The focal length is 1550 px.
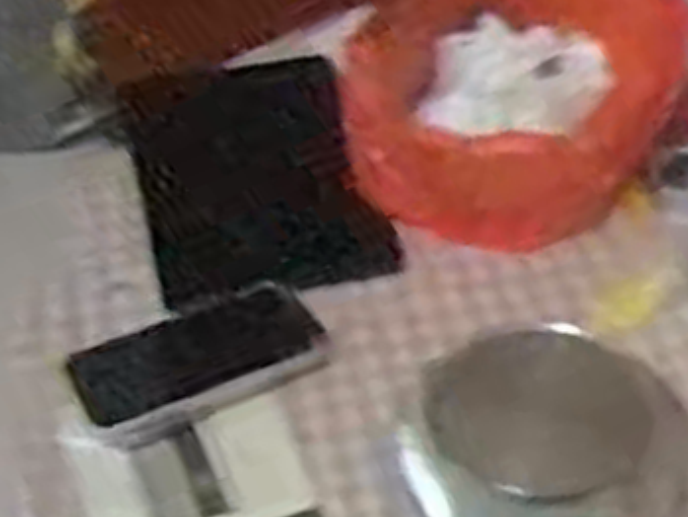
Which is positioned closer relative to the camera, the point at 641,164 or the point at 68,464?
the point at 68,464

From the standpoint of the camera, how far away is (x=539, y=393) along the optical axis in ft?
3.007

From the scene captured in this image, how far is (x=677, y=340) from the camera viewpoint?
97.4cm

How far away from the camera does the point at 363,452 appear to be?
2.986 ft

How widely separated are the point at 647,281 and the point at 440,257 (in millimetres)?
141

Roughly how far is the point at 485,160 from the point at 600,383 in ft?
0.551

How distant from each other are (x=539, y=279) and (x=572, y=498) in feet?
0.635

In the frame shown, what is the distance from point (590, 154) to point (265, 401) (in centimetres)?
26.2

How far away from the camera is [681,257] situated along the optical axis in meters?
0.974

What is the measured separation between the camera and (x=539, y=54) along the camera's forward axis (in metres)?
1.058

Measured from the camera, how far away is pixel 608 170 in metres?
1.006

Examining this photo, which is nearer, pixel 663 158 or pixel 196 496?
pixel 196 496

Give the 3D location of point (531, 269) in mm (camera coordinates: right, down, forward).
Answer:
(124, 7, 1018)

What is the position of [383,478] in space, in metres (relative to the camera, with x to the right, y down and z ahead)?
(0.023, 0.127, 0.890)

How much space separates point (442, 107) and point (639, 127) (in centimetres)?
13.3

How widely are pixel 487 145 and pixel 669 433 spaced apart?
218mm

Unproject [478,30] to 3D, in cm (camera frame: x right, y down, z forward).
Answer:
(9.1, -15.4, 105.8)

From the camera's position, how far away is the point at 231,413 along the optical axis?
0.935 m

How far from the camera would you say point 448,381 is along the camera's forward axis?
0.937 m

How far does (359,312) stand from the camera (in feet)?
3.349

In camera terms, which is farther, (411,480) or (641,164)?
(641,164)
